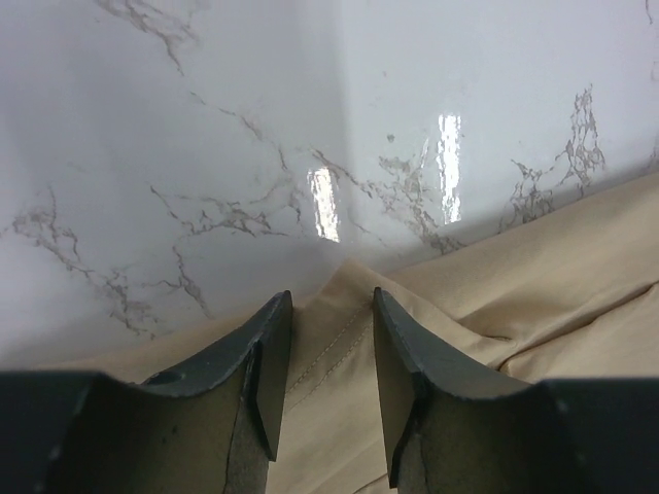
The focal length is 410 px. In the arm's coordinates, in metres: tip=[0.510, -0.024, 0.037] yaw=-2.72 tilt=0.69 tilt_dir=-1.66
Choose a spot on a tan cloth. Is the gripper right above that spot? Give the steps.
Tan cloth: pixel (552, 297)
Going straight down, the gripper lands at: (319, 287)
Error right in the image ~ 0.139 m
Error up in the image ~ -0.030 m
Image right, in the arm's axes = (cos(yaw), sin(yaw)) = (cos(-2.72), sin(-2.72)) = (-0.912, -0.409)
Image up, in the arm's axes = (-sin(yaw), cos(yaw)) = (0.409, -0.912)
Move = error right * image right + error up * image up = 0.139 * (-0.912, -0.409) + (-0.030) * (0.409, -0.912) = (-0.139, -0.029) m
New position = tip + move = (0.510, -0.024) + (-0.139, -0.029) = (0.371, -0.053) m
Length of the move = sqrt((-0.139)**2 + (-0.029)**2) = 0.142 m
Lined up (within 0.02 m)? 0.142 >= 0.02, so no
